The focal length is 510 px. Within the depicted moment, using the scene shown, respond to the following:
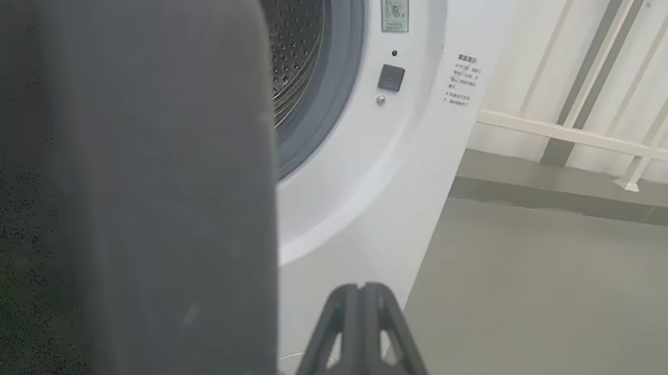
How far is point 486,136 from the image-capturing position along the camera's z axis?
158.2 cm

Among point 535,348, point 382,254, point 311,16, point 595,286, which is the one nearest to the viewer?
point 311,16

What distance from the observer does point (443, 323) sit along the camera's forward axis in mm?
919

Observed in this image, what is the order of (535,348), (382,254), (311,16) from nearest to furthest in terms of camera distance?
(311,16)
(382,254)
(535,348)

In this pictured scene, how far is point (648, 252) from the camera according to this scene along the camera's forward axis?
1395 mm

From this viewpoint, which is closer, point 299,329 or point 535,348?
point 299,329

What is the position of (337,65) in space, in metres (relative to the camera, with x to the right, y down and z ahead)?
(0.003, -0.104, 0.449)

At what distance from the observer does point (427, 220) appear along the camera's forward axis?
537 mm

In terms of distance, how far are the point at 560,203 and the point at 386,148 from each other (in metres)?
1.166

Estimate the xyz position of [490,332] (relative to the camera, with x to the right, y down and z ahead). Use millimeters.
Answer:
(283, 264, 924)

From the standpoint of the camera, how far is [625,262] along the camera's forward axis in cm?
130.0

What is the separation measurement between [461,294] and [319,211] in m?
0.587

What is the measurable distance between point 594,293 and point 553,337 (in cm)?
25.5

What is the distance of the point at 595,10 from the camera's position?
1.315 m

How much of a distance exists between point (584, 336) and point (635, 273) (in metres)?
0.404

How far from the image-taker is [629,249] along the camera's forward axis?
137.9 cm

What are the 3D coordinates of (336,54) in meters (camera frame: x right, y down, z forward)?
(0.002, -0.112, 0.443)

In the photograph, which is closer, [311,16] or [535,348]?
[311,16]

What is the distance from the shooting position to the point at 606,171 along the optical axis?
5.346ft

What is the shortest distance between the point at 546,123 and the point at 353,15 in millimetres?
1208

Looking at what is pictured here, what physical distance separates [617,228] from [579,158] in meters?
0.247

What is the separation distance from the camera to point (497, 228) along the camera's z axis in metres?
1.325

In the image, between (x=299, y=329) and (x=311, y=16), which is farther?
(x=299, y=329)
